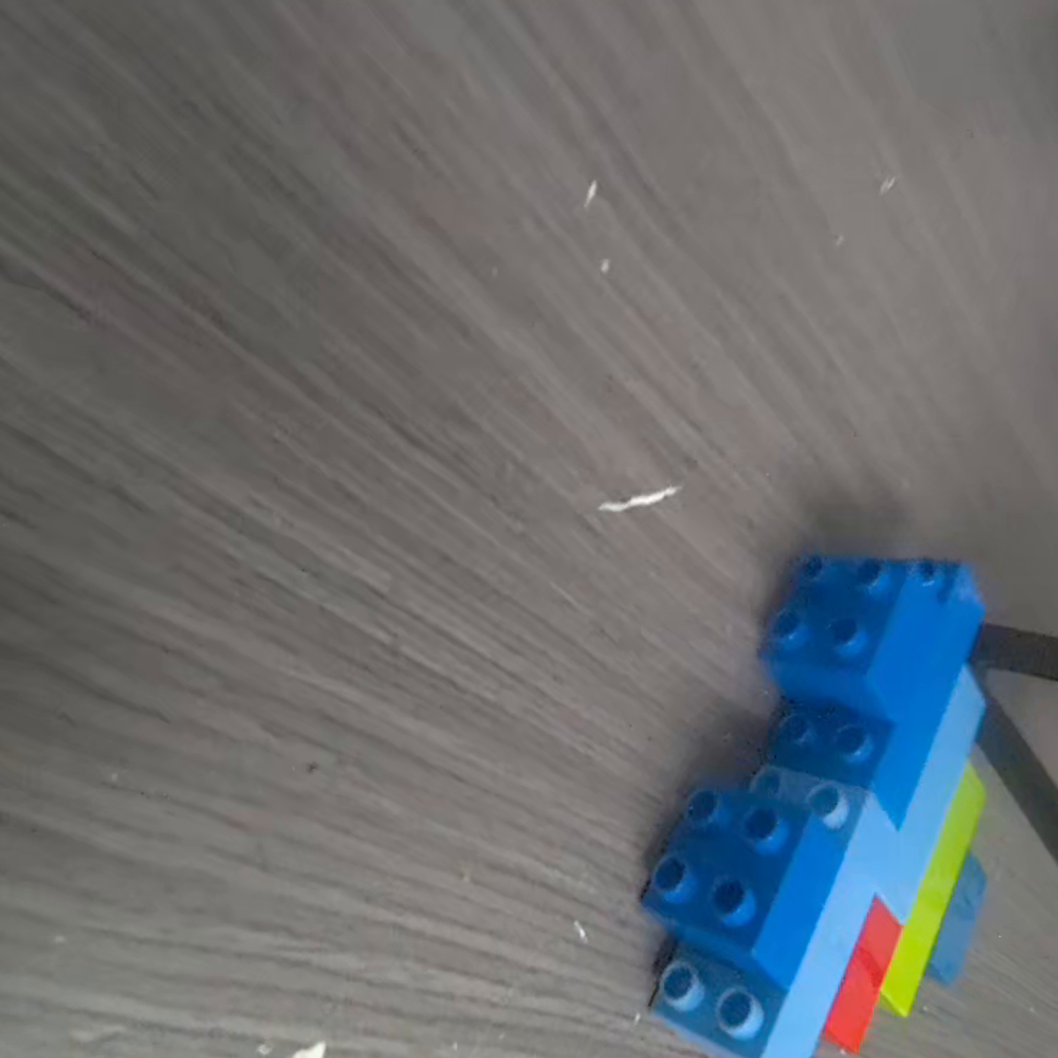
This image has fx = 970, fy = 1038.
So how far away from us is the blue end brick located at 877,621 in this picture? Its depth is about 22.7 centimetres.
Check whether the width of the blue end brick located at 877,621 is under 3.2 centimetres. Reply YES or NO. NO.
